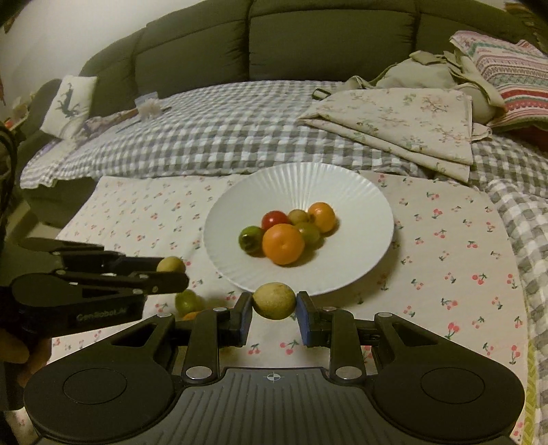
(1) Along the optical axis, what's the offset from the spot at pixel (186, 244) to the spot at pixel (383, 65) in centimeters?
Solution: 26.7 centimeters
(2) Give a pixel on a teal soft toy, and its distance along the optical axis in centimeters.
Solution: I can't find the teal soft toy in this picture.
(3) please estimate depth for the green fruit at pixel (186, 301)
In centimeters, please.
Solution: 24.6 centimeters
